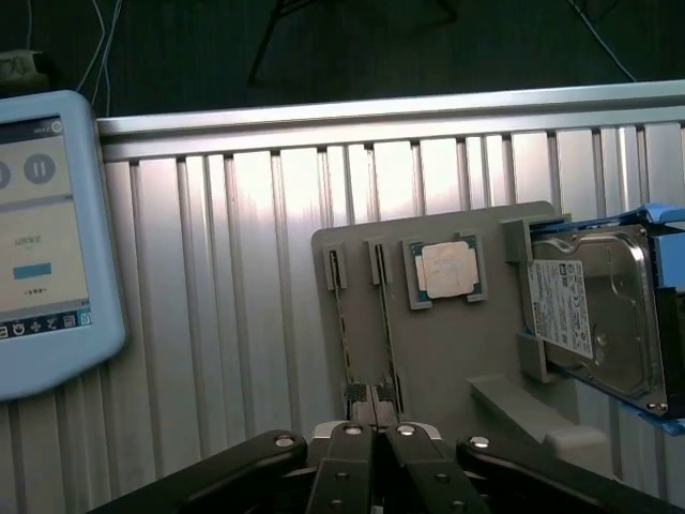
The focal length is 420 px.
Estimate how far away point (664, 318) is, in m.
0.209
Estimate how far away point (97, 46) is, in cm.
119.1
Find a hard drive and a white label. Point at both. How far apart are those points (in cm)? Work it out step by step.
Hard drive: pixel (605, 277), depth ≈ 23.8 cm
White label: pixel (558, 283), depth ≈ 28.9 cm
Offset in the image plane ≈ 0.6 cm
Depth offset = 28.9 - 23.8 = 5.1 cm
Straight-line distance = sqrt(offset in the image plane^2 + depth offset^2) = sqrt(0.6^2 + 5.1^2) = 5.1 cm
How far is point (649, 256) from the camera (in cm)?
20.9
